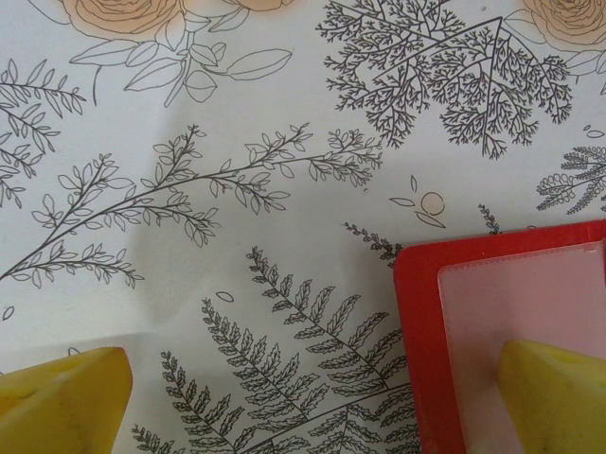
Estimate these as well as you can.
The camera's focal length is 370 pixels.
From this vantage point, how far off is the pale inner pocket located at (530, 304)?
Approximately 11 cm
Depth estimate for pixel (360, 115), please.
Approximately 11 cm
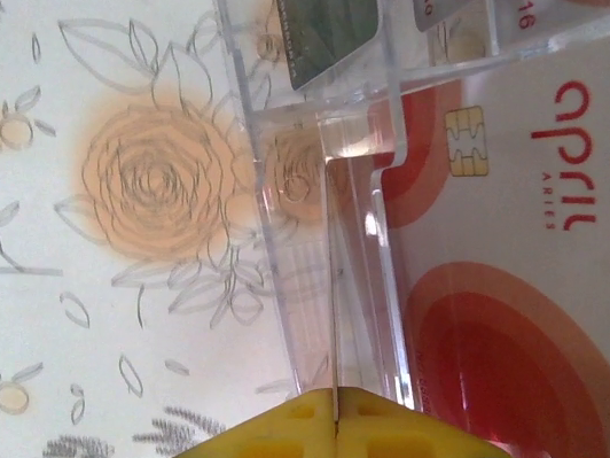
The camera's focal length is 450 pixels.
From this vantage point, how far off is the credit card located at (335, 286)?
Approximately 12 cm
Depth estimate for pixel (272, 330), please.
Approximately 13 cm
